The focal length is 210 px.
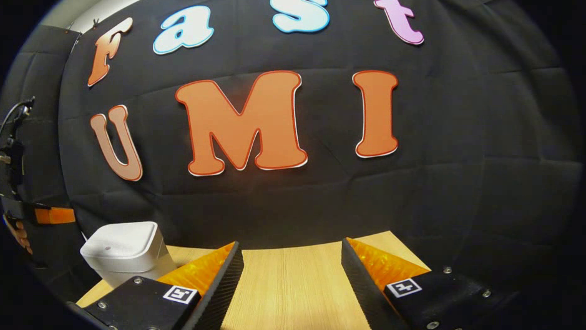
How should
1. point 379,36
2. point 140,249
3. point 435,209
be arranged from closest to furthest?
point 140,249
point 379,36
point 435,209

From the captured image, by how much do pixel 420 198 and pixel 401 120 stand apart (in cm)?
32.1

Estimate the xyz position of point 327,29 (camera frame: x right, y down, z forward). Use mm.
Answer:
(106, -442, 447)

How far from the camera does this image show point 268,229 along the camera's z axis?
0.58 meters

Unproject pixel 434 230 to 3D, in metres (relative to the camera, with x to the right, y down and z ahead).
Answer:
(0.583, 0.313, 0.628)

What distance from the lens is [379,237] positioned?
613 mm

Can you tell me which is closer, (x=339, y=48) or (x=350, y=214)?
(x=339, y=48)

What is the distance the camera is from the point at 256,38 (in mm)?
441

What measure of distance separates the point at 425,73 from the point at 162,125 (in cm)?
84.6

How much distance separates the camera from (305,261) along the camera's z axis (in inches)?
21.35

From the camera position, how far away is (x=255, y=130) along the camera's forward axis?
477mm

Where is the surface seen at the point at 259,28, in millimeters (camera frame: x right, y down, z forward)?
(-90, -436, 435)

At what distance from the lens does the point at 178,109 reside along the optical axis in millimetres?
458

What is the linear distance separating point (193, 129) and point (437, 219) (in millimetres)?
910

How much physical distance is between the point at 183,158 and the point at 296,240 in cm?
44.3

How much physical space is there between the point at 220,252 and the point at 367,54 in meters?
0.61

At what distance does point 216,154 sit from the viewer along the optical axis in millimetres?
490

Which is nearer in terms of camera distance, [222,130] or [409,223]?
[222,130]

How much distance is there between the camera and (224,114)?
46.0cm

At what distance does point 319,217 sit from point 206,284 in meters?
0.53

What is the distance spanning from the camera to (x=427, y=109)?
522mm

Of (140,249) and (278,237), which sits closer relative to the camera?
(140,249)

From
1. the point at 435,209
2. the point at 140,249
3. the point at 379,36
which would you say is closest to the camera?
the point at 140,249
